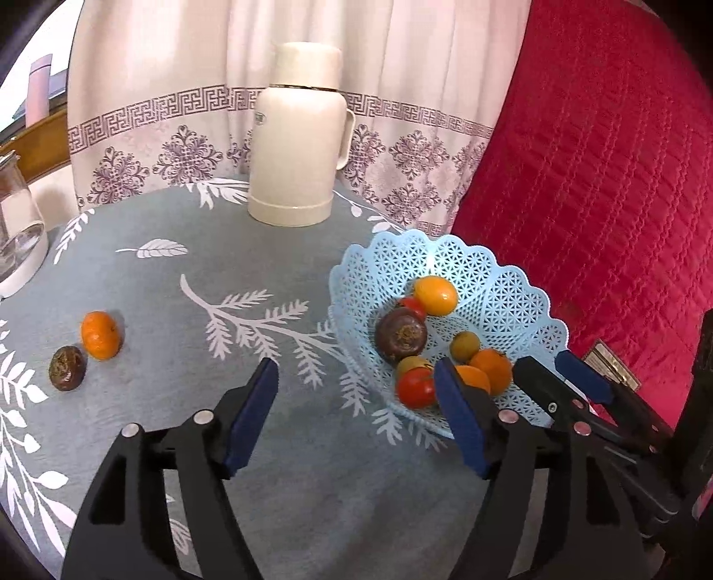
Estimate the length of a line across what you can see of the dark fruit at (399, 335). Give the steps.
Actual size ≈ 4.2 cm
Opposite edges: (378, 351), (421, 320)
Size in pixels = √((421 - 378)² + (351 - 320)²) = 53 px
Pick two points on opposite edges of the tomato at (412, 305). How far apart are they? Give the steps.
Actual size ≈ 2.6 cm
Opposite edges: (401, 298), (426, 314)
Size in pixels = √((426 - 401)² + (314 - 298)²) = 30 px
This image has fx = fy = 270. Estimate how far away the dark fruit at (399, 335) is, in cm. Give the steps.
Distance from the camera = focal length · actual size / size in pixels = 270 · 4.2 / 53 = 21.4 cm
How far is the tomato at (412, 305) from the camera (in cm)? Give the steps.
Distance from the camera = focal length · actual size / size in pixels = 270 · 2.6 / 30 = 23.4 cm
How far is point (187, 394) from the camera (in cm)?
15.8
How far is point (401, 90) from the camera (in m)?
0.57
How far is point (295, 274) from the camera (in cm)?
27.4
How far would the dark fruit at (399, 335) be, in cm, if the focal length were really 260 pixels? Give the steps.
Distance from the camera = focal length · actual size / size in pixels = 260 · 4.2 / 53 = 20.6 cm
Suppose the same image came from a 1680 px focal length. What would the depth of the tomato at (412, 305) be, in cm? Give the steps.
Distance from the camera = focal length · actual size / size in pixels = 1680 · 2.6 / 30 = 145.6 cm
